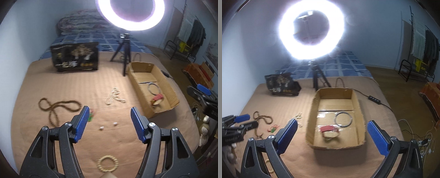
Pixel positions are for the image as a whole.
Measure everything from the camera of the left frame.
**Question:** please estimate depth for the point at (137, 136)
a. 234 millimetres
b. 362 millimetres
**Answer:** a

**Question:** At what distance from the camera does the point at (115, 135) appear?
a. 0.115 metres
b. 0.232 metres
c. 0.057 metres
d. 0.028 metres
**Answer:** b

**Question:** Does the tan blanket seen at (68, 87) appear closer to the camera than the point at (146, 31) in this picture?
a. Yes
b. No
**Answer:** a

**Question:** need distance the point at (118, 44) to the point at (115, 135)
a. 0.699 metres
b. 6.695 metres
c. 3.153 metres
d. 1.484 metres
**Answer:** a

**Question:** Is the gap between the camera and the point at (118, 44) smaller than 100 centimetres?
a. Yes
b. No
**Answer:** a

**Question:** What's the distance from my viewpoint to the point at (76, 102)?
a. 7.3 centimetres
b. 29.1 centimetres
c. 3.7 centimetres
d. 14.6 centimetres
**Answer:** b

